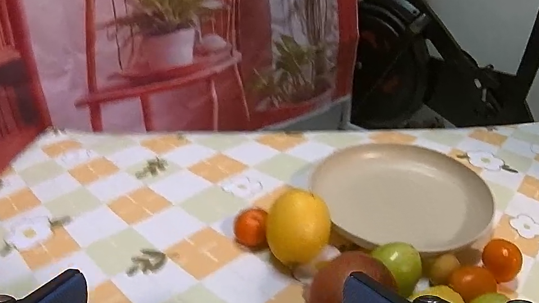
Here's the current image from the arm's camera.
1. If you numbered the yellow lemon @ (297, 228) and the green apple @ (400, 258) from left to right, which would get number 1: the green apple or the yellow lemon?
the yellow lemon
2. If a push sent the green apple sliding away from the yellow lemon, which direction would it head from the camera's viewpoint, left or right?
right
